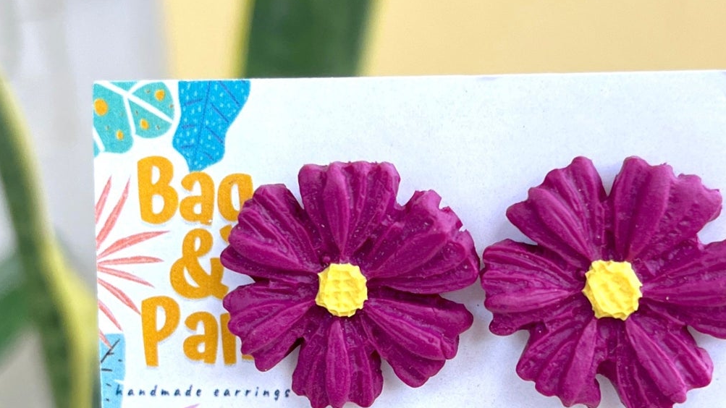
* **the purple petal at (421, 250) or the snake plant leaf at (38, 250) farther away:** the snake plant leaf
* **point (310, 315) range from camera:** 0.20 m
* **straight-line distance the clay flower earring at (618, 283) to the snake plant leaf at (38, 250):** 0.16 m
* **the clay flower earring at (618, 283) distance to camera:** 0.19 m
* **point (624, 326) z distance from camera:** 0.20 m
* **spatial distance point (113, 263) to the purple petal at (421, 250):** 0.05 m
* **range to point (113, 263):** 0.20 m
